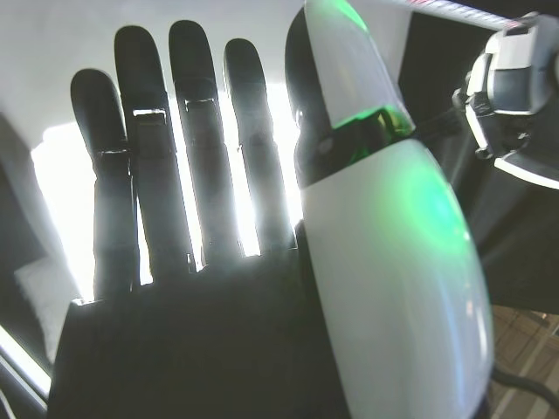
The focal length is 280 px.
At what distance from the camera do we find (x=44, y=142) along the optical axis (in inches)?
10.27

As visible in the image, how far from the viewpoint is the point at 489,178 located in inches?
26.89

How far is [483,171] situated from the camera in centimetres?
68.2

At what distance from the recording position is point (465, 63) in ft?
1.89

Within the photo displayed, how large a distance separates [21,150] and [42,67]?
3.30 inches

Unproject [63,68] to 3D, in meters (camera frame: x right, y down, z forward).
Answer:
(-0.196, -0.141, 0.237)

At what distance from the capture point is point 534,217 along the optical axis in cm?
68.2

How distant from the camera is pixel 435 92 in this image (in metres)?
0.62

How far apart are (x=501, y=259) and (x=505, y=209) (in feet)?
0.50

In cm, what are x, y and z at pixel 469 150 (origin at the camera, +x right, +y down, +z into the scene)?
(46.6, -18.5, 67.3)

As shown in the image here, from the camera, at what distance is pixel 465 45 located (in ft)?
1.79

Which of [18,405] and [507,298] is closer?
[18,405]

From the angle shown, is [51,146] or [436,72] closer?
[51,146]

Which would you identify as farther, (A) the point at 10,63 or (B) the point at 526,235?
(B) the point at 526,235

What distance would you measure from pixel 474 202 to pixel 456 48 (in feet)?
1.25

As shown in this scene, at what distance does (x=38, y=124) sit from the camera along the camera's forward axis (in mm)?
249

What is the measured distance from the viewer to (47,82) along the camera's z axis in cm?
23.6

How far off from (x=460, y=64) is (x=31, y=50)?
2.372 feet

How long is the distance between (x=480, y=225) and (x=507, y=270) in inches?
6.40

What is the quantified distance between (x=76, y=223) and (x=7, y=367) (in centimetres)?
17.1

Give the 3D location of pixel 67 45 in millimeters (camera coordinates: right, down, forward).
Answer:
(-188, -158, 231)
